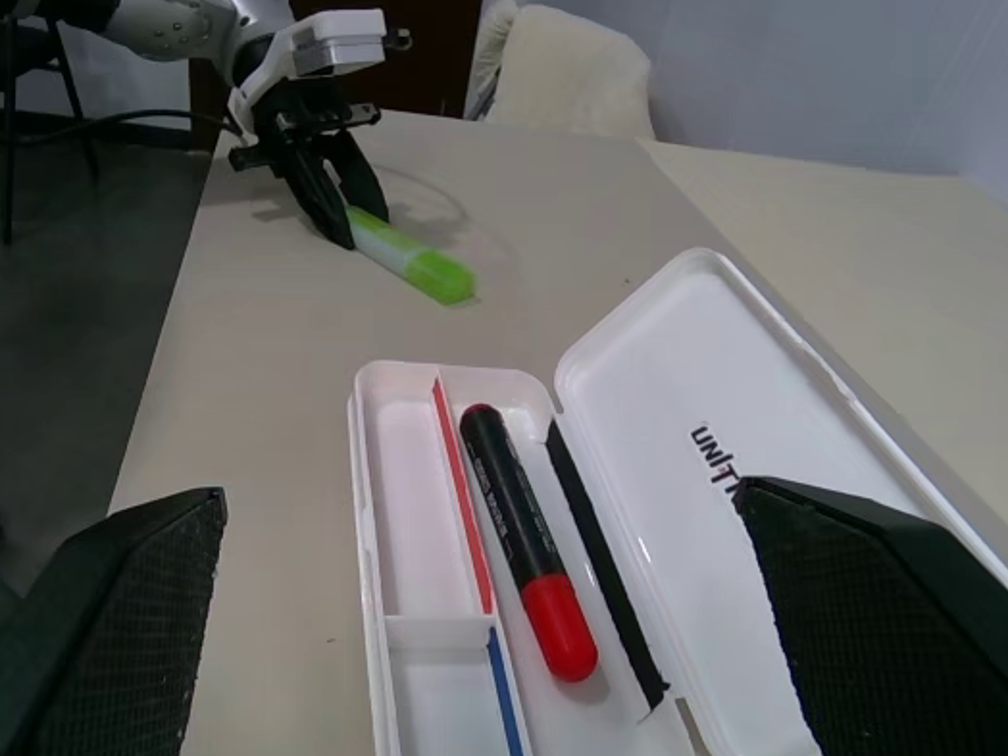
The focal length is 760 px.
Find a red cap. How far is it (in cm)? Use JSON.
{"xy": [564, 637], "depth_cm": 23.1}
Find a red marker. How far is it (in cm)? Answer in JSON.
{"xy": [547, 597], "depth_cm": 24.1}
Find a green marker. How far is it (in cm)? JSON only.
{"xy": [428, 270], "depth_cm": 42.2}
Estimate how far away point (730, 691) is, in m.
0.219
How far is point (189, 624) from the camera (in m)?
0.087
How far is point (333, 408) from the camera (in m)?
0.333
